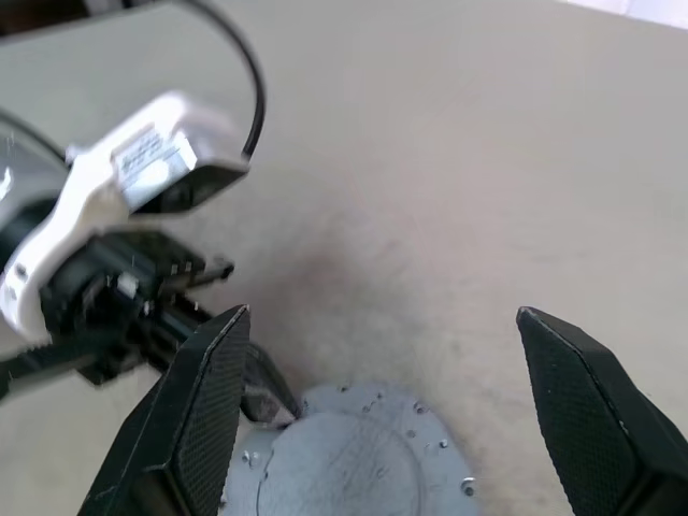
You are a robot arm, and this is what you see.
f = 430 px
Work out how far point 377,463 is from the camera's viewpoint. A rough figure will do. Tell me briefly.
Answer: It's about 0.15 m away.
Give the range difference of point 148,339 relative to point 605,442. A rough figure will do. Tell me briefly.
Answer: Looks like 0.09 m.
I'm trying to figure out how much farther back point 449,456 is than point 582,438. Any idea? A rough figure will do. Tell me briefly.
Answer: 0.09 m.
